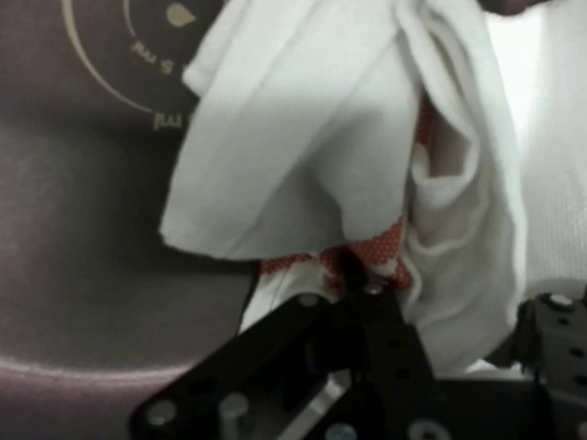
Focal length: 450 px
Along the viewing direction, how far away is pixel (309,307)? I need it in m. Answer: about 0.120 m
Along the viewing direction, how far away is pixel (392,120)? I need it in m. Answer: about 0.120 m
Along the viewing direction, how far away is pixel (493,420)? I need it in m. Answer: about 0.083 m
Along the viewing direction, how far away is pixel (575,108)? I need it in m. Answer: about 0.134 m
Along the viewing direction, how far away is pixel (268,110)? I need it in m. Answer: about 0.124 m
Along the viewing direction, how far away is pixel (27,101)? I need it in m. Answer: about 0.132 m
